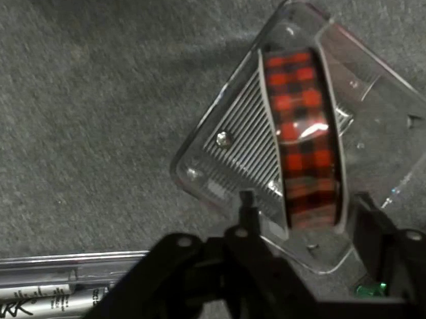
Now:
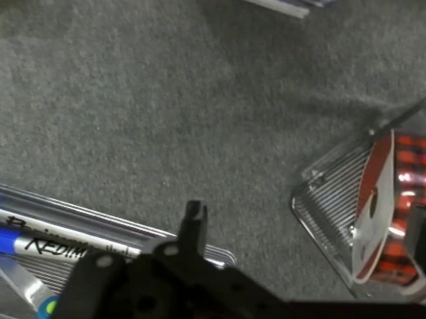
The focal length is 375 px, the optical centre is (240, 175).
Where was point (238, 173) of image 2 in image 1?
[137, 163]
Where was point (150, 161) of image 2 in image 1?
[34, 183]
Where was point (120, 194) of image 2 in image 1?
[15, 230]
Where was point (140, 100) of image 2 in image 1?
out of view
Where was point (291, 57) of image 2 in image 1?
[144, 14]
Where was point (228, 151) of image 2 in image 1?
[115, 143]
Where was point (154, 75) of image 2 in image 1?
out of view
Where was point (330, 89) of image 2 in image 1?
[200, 36]
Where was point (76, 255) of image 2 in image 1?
out of view
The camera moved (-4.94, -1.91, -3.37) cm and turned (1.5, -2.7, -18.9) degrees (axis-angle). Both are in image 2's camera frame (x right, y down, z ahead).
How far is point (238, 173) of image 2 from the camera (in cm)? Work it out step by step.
Same point in image 1: (137, 163)
Lens distortion: small
Without the rotation = (137, 163) rotated by (-1.5, 2.7, 18.9) degrees = (163, 143)
Parallax in x = 163 - 238 = -75 px
Pixels from centre = 163 - 240 = -77 px
Depth = (focal length * move right - pixels from centre * move ahead) / parallax = (375 * (-4.94) - (-77) * (-3.37)) / (-75) = (-1852.5 - 259.49) / (-75) = -2111.99 / (-75) = 28.2 cm
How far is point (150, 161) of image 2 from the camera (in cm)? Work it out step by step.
Same point in image 1: (34, 183)
Lens distortion: small
Without the rotation = (34, 183) rotated by (-1.5, 2.7, 18.9) degrees = (63, 130)
Parallax in x = 63 - 150 = -87 px
Pixels from centre = 63 - 240 = -177 px
Depth = (focal length * move right - pixels from centre * move ahead) / parallax = (375 * (-4.94) - (-177) * (-3.37)) / (-87) = (-1852.5 - 596.49) / (-87) = -2448.99 / (-87) = 28.1 cm
